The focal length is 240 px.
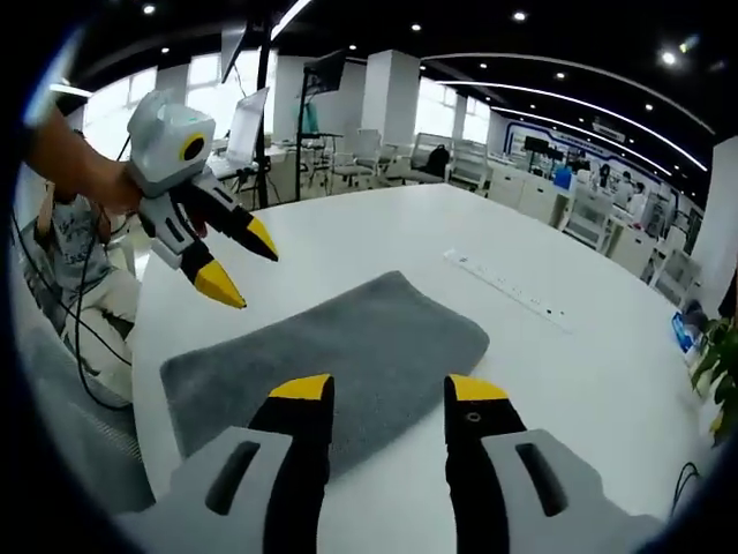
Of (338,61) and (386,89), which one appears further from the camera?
(386,89)

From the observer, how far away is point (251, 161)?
1.915 ft

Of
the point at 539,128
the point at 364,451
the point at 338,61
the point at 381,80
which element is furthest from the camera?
the point at 539,128

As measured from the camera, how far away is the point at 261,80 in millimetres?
566

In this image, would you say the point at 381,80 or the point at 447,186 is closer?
the point at 447,186

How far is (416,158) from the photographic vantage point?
9.095 ft

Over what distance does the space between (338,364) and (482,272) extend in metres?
0.33

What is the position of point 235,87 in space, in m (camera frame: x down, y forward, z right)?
(-3.109, 2.704, -2.476)

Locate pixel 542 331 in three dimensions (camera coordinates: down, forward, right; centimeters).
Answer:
(9.7, 31.4, 25.3)

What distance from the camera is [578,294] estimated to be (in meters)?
0.41

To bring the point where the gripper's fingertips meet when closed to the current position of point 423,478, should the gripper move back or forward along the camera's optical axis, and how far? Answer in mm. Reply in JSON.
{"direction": "forward", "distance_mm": 24}

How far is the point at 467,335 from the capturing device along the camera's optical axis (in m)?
0.29

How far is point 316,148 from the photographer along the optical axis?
2061 mm

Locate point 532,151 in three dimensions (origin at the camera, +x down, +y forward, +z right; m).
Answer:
(-2.707, 4.337, 3.450)

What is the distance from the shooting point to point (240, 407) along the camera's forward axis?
0.569 ft

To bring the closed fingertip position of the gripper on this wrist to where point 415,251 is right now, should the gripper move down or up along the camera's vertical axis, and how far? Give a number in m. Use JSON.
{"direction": "up", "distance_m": 0.094}

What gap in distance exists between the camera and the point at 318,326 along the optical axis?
0.29 metres

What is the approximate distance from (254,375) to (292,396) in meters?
0.17

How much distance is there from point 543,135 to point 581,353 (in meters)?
7.63

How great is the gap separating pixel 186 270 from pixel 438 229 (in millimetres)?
554

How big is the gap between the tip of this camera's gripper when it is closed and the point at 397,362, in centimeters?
13.5

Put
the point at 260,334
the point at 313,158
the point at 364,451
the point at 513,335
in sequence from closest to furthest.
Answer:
the point at 364,451 → the point at 260,334 → the point at 513,335 → the point at 313,158

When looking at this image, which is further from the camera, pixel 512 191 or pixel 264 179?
pixel 512 191

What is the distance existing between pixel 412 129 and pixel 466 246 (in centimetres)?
455.7

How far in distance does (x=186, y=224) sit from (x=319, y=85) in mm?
1866

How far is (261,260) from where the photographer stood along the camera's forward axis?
1.363ft

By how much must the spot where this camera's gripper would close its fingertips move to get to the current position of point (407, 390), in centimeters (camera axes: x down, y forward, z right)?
(7.0, 10.3, 1.6)
